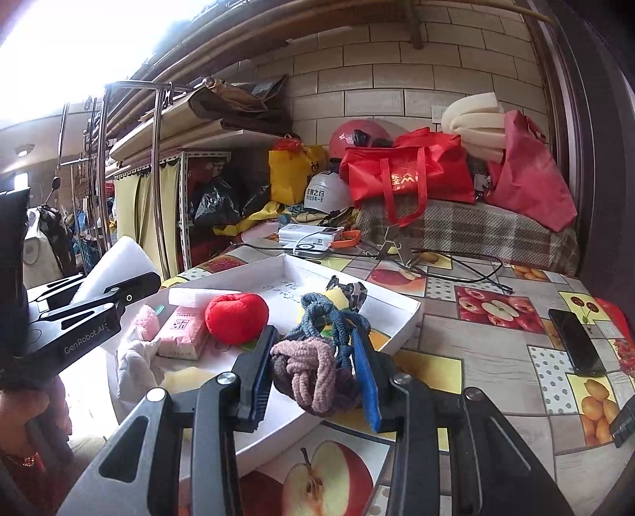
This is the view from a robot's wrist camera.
The red plush apple @ (x=235, y=312): more than 100 mm from the lens or not? Yes or no? -> yes
Can you estimate how far the pink packet @ (x=183, y=334) is from the spot at pixel (x=141, y=294)? -> 77 mm
Less than 100 mm between the lens and the pink packet @ (x=183, y=334)? Yes or no? -> no
Quick one: depth of the white cloth @ (x=137, y=363)? -> 150 mm
the depth at the spot at pixel (x=411, y=193)? -> 608 mm
How much extra depth does the spot at pixel (x=349, y=86) have over the spot at pixel (x=141, y=294)? -> 725 mm
